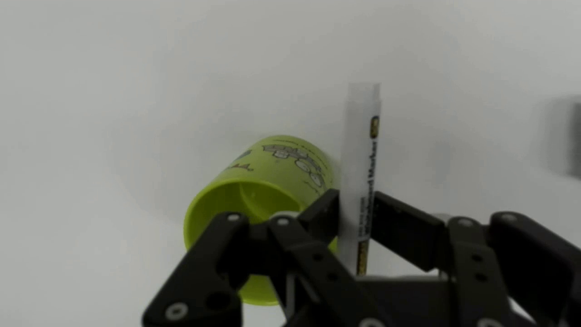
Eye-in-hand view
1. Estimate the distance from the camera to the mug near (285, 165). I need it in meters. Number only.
0.202
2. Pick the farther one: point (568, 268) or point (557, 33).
point (557, 33)
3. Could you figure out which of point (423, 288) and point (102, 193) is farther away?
point (102, 193)
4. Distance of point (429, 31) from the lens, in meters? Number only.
0.223
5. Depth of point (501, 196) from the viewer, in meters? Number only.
0.253
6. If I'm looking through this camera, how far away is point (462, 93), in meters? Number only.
0.233
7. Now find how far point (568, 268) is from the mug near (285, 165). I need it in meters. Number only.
0.138
